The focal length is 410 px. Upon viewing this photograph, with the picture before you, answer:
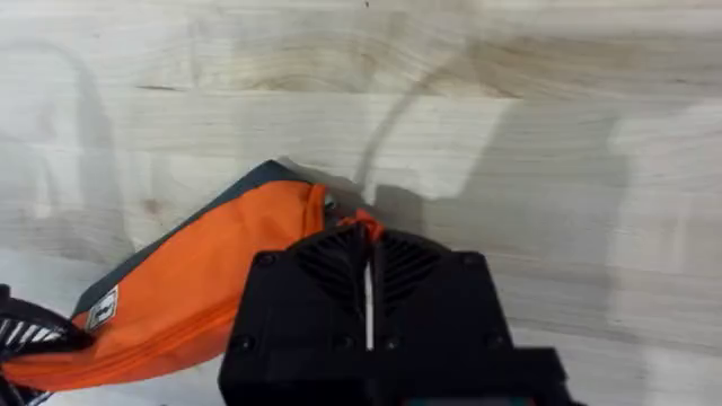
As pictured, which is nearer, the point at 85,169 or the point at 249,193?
the point at 249,193

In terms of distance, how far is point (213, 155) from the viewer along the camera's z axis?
0.283m

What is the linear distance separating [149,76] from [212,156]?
0.070 m

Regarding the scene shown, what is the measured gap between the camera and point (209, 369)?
12.56 inches

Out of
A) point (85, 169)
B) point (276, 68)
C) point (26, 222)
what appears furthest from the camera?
point (26, 222)

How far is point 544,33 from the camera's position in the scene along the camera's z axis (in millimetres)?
223

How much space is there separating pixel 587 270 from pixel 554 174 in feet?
0.199

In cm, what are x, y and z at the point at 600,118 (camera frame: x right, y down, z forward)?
(12.8, -4.3, 22.5)

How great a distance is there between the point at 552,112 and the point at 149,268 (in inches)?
10.18

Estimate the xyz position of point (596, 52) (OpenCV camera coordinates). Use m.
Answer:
(0.122, -0.077, 0.219)

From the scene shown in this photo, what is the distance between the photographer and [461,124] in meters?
0.242

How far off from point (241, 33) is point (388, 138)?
4.53 inches

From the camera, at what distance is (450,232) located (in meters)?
0.256

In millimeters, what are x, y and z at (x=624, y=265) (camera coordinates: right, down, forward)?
(148, 39, 237)

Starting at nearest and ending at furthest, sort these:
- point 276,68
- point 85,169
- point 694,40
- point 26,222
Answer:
point 694,40, point 276,68, point 85,169, point 26,222

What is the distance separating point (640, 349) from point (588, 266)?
2.31 inches

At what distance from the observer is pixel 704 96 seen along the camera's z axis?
0.212 metres

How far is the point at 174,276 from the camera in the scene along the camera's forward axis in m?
0.240

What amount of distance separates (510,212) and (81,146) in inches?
12.10

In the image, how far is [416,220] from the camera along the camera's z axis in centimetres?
25.9

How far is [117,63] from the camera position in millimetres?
286

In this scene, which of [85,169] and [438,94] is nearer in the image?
[438,94]
